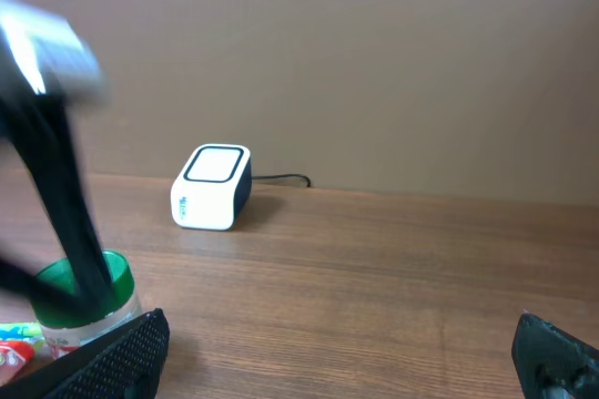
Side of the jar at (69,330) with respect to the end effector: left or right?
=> left
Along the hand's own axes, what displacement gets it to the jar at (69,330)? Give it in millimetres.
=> left: 193 millimetres, down: 120 millimetres, forward: 118 millimetres
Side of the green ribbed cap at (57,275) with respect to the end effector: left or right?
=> left
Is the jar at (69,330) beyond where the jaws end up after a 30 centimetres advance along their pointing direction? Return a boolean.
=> false
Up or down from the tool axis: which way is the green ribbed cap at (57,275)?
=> down
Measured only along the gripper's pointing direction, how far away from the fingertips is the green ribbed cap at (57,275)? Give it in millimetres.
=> 144 millimetres
